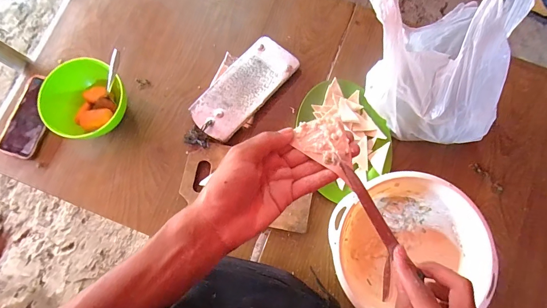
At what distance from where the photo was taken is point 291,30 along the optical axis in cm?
70.5

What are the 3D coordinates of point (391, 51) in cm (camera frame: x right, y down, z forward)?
(17.1, -14.9, 47.4)

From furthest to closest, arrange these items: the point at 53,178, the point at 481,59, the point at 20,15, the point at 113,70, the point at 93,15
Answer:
the point at 20,15, the point at 93,15, the point at 53,178, the point at 113,70, the point at 481,59

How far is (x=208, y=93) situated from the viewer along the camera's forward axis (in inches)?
25.92

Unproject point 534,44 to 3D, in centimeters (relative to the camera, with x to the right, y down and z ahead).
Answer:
(123.0, -51.6, 153.6)

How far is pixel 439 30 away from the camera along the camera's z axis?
595 millimetres

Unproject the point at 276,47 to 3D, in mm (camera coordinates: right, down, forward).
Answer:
(5, -222, 681)

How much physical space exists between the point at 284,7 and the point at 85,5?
1.440ft

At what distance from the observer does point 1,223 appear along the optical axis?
4.397 feet

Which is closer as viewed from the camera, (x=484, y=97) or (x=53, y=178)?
(x=484, y=97)

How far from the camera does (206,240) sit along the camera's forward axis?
274 mm

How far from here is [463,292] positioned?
10.93 inches

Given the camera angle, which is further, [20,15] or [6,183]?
[20,15]

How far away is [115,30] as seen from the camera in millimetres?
711

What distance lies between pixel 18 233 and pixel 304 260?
4.400 feet

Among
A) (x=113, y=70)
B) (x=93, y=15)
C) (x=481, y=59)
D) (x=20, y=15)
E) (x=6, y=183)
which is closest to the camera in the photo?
(x=481, y=59)

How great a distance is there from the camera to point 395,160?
0.65 metres

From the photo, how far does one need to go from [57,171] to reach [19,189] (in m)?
0.97

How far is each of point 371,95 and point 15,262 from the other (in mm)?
1508

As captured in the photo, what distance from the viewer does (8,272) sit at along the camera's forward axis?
1299 millimetres

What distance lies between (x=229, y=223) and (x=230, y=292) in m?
0.12

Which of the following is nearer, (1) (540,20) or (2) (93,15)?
(2) (93,15)

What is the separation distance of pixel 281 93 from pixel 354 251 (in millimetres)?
342
